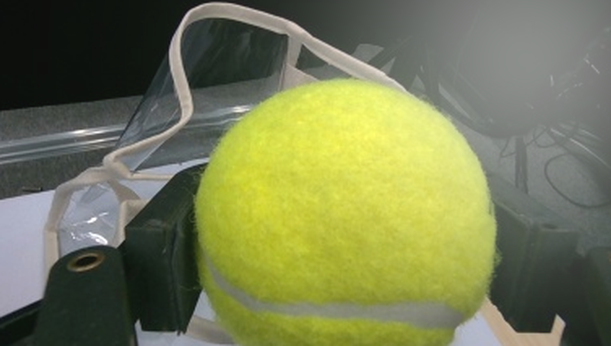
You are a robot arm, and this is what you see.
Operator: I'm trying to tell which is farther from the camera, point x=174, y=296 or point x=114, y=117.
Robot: point x=114, y=117
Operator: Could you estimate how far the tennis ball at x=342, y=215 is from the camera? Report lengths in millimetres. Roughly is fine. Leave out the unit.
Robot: 59
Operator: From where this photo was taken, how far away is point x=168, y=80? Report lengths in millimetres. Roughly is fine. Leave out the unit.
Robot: 257
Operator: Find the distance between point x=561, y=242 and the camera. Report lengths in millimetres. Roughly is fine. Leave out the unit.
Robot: 69
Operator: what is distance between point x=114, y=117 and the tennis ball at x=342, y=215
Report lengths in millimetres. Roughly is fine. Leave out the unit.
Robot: 1411
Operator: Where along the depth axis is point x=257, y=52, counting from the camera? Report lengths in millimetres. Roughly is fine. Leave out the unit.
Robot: 281
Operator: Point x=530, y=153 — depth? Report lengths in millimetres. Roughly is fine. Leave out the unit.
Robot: 1474
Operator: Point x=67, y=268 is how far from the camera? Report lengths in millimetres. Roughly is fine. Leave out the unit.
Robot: 62
